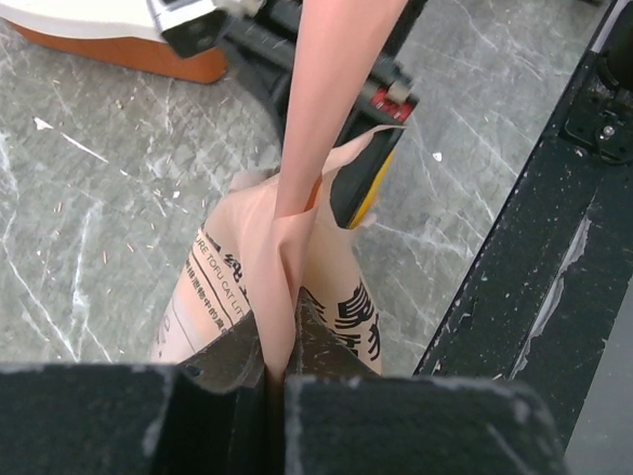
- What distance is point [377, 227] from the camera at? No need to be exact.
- approx. 37cm
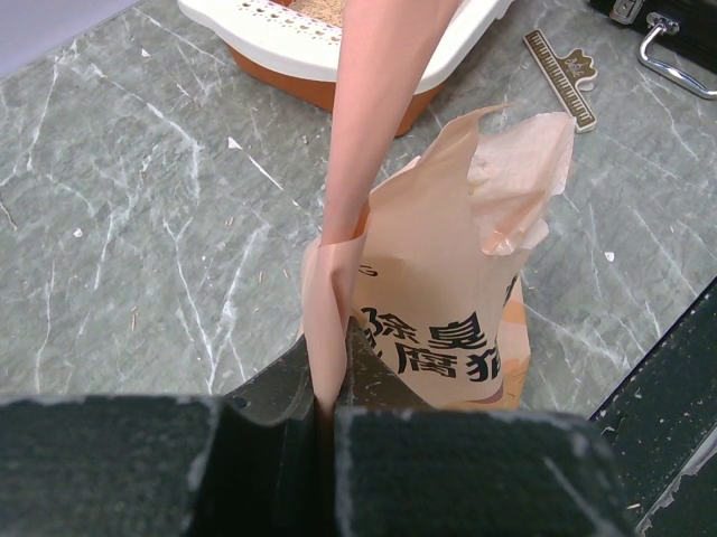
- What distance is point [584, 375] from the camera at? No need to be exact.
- approx. 35cm
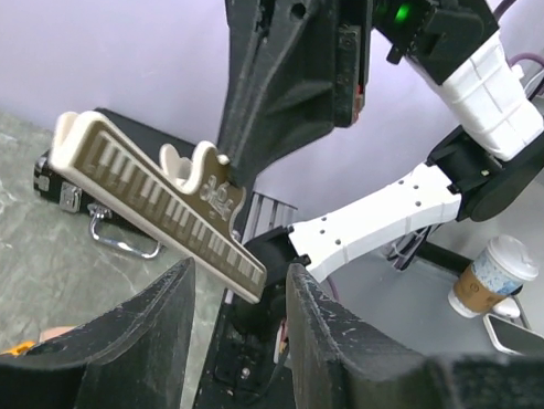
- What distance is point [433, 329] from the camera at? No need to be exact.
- approx. 72cm
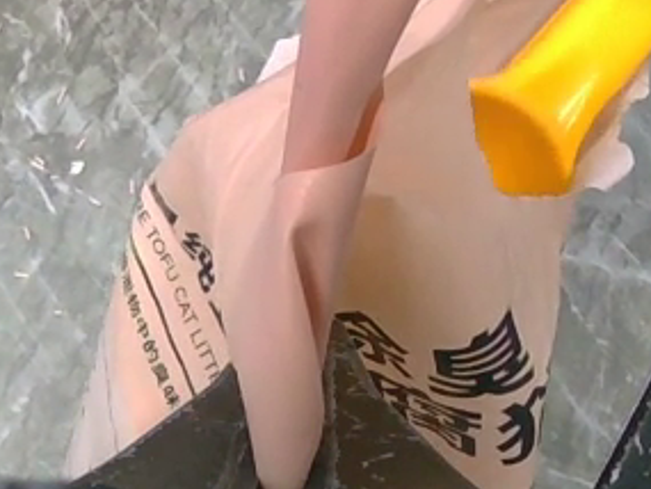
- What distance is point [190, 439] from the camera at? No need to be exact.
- approx. 9cm
